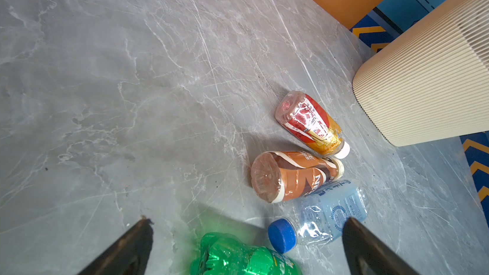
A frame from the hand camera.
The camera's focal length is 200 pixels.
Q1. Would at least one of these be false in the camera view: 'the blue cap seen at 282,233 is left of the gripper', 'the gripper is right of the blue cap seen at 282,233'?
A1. yes

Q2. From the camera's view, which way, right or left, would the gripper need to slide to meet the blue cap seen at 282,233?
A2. right

